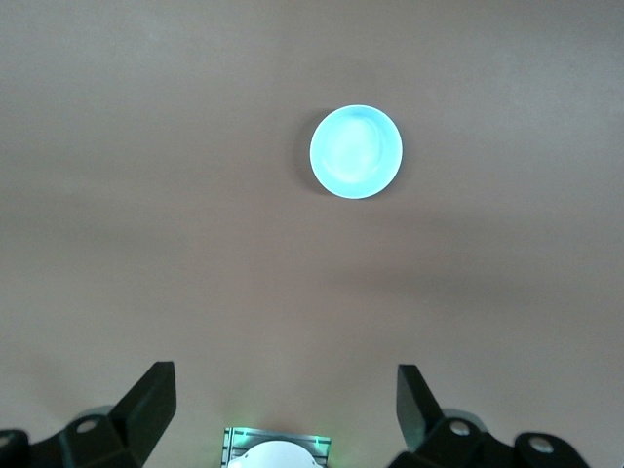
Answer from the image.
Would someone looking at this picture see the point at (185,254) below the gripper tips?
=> Nope.
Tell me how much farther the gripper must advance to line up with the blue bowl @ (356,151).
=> 38.0 cm.
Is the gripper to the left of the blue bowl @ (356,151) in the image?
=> Yep
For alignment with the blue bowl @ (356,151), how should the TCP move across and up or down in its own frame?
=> Right 7.3 cm, then up 13.4 cm.
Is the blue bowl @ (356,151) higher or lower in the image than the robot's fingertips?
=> Higher.
